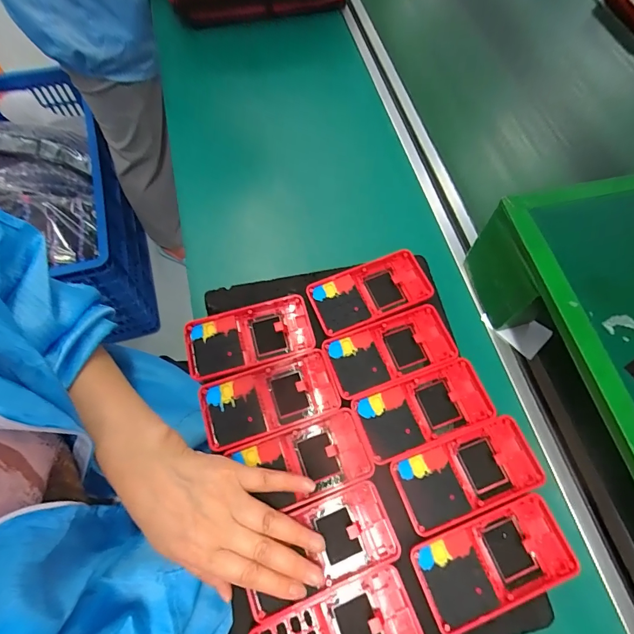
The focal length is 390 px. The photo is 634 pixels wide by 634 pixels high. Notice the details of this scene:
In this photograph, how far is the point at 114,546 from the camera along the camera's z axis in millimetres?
309

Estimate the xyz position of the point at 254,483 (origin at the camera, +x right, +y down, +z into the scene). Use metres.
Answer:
(-0.050, 0.132, 0.307)

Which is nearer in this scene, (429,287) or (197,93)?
(429,287)

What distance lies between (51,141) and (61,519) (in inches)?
46.08

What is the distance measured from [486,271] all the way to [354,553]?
298 millimetres

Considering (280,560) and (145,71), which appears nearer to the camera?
(280,560)

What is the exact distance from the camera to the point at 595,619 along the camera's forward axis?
0.323 metres

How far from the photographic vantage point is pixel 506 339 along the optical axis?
0.406 m

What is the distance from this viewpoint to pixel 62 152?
107.3 centimetres

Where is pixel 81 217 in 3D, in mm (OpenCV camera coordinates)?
(-602, -255, 988)

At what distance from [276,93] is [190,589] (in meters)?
0.730

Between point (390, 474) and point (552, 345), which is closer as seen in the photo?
point (390, 474)

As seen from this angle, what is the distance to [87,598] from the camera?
1.009 ft

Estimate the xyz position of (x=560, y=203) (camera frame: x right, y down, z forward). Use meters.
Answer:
(0.219, -0.102, 0.348)

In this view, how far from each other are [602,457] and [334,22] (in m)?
0.713

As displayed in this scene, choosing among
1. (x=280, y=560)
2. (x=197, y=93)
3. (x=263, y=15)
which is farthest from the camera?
(x=197, y=93)

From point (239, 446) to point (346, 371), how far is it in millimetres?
118

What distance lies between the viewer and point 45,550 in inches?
9.44

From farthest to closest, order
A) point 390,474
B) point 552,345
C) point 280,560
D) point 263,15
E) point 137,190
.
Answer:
1. point 137,190
2. point 263,15
3. point 552,345
4. point 390,474
5. point 280,560

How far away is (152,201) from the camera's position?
1058 mm

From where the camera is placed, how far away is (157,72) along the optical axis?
2.477 ft

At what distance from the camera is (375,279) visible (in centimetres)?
42.4

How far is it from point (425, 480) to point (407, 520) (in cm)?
3.6
